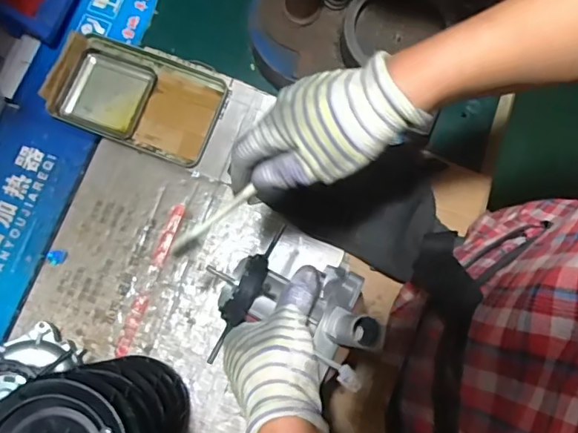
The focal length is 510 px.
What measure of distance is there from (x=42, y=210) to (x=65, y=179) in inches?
1.76

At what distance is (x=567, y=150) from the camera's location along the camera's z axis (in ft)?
2.947

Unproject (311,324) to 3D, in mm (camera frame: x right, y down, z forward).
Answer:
(18, 90, 423)

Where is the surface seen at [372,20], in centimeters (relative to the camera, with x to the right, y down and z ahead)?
(9.6, -22.7, 58.8)

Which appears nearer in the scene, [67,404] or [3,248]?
[67,404]

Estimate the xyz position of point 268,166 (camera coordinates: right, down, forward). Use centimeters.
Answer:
(-1.5, -3.6, 36.9)

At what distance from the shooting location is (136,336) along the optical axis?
1.854 feet

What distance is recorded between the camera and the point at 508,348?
8.57 inches

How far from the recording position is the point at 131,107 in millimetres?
617

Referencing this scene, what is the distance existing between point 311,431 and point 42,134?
482mm

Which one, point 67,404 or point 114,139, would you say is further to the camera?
point 114,139

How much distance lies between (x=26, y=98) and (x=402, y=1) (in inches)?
18.36

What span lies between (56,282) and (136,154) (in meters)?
0.173

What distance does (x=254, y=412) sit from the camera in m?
0.339

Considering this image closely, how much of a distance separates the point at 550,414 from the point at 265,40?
20.27 inches

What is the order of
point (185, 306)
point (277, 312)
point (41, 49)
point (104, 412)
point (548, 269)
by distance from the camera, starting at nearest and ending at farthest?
point (548, 269), point (104, 412), point (277, 312), point (185, 306), point (41, 49)

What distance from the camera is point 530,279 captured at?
225mm

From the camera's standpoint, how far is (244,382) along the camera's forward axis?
1.201ft

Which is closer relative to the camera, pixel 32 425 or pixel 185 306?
pixel 32 425

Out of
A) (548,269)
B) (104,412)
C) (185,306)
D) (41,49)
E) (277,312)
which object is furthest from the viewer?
(41,49)

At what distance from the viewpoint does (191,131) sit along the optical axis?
2.010 ft

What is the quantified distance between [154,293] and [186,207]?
106 mm

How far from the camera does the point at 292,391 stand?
350 millimetres
